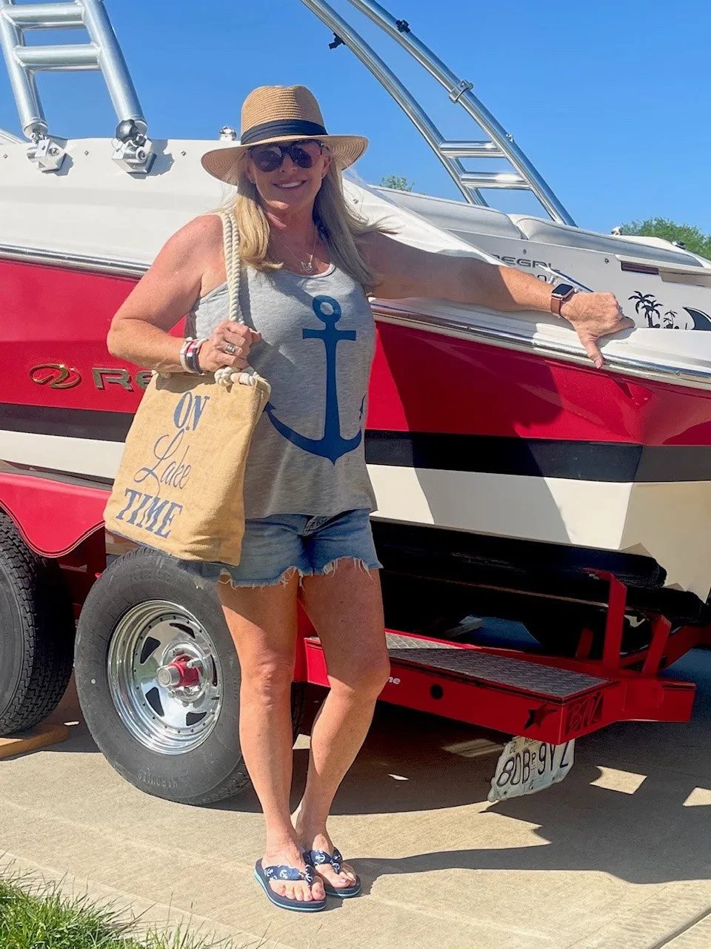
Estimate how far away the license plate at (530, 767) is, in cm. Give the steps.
Edges: (496, 765), (573, 765)
Physical span ≈ 22.2 cm
Apparent span = 573 - 496 = 77 px
Focal length ≈ 1150 px
Depth = focal length × physical span / apparent span = 1150 × 22.2 / 77 = 331.6 cm
